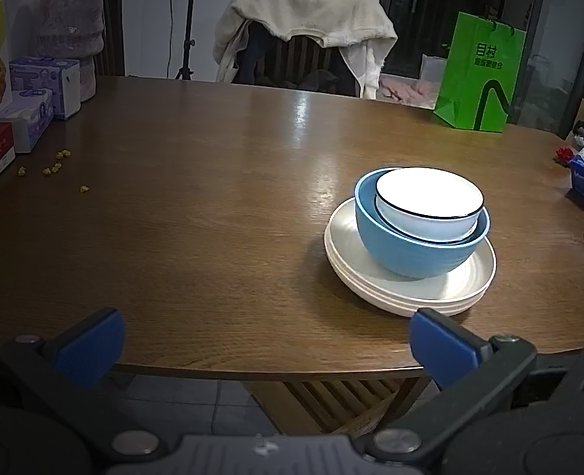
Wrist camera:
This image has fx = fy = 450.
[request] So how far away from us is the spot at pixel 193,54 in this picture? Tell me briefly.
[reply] Depth: 194.2 centimeters.
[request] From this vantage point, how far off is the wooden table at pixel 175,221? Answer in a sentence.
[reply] It's about 52.1 centimeters away.
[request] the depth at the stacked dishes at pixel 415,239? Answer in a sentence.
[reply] The stacked dishes at pixel 415,239 sit about 42.8 centimeters away.
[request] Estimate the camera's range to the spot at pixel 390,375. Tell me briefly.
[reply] Approximately 39.8 centimeters.
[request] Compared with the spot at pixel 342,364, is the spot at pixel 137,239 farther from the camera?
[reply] Yes.
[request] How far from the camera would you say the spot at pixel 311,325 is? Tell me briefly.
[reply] Around 42.6 centimeters.
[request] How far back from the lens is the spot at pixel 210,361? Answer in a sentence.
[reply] That's 37.1 centimeters.
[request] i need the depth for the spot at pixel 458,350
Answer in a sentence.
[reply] It's roughly 10.6 centimeters from the lens.
